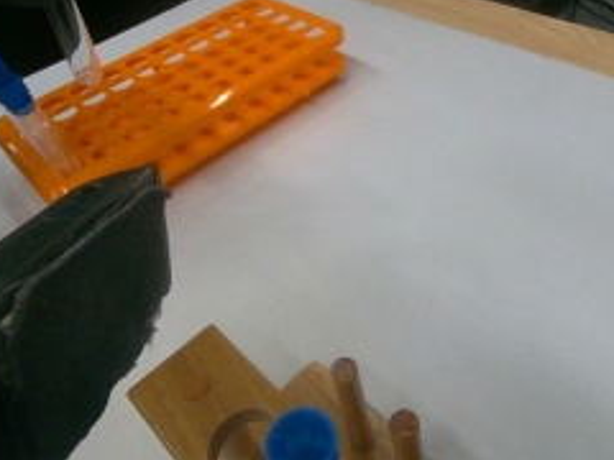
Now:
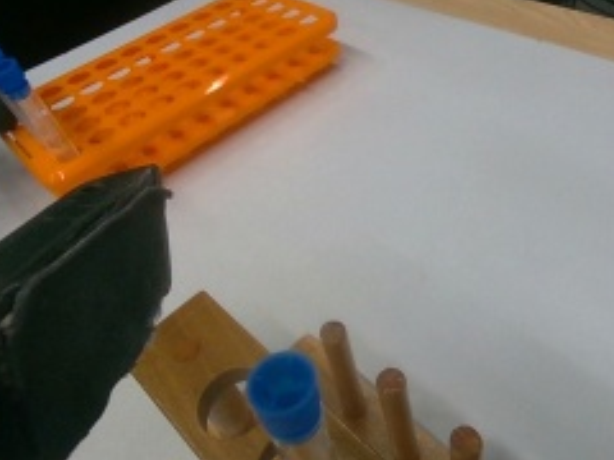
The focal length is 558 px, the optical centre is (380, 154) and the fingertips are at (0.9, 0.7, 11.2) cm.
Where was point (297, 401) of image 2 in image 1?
[317, 458]
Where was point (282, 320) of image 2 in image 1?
[288, 345]
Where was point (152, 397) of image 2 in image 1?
[160, 438]
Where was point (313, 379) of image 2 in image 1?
[332, 436]
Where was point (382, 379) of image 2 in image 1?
[395, 421]
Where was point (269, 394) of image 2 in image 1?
[286, 450]
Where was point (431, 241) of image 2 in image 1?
[438, 264]
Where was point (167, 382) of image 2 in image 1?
[176, 422]
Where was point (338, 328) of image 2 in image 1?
[350, 365]
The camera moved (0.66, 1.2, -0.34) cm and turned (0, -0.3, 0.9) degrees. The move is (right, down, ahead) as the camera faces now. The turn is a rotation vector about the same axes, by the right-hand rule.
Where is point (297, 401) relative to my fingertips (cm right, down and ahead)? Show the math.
In image 1: (317, 458)
Lens distortion: small
With the camera's turn undone = (317, 458) rotated by (0, 0.3, -0.9) degrees = (325, 459)
Disparity in y = 459 - 401 = 58 px
Pixels from centre = 459 - 154 = 305 px
Depth = (focal length * move down - pixels from centre * move ahead) / disparity = (558 * 1.2 - 305 * (-0.34)) / 58 = (669.6 - (-103.7)) / 58 = 773.3 / 58 = 13.3 cm
Right of the camera = (x - centre x) * depth / focal length = (297 - 380) * 13.3 / 558 = -2.0 cm
Down from the camera = (y - centre y) * depth / focal length = (401 - 154) * 13.3 / 558 = 5.9 cm
Offset = (right, down, depth) - fingertips = (-2.0, 5.9, 13.3) - (0.9, 0.7, 11.2) = (-2.9, 5.2, 2.1) cm
Between the fingers? no
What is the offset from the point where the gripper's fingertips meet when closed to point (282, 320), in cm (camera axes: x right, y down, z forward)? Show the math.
In image 1: (288, 345)
Lens distortion: small
With the camera's turn undone = (288, 345) rotated by (0, 0.3, -0.9) degrees = (294, 346)
Disparity in y = 346 - 320 = 26 px
Pixels from centre = 346 - 154 = 192 px
Depth = (focal length * move down - pixels from centre * move ahead) / disparity = (558 * 1.2 - 192 * (-0.34)) / 26 = (669.6 - (-65.28)) / 26 = 734.88 / 26 = 28.3 cm
Right of the camera = (x - centre x) * depth / focal length = (282 - 380) * 28.3 / 558 = -5.0 cm
Down from the camera = (y - centre y) * depth / focal length = (320 - 154) * 28.3 / 558 = 8.4 cm
Offset = (right, down, depth) - fingertips = (-5.0, 8.4, 28.3) - (0.9, 0.7, 11.2) = (-5.9, 7.7, 17.1) cm
Between the fingers? no
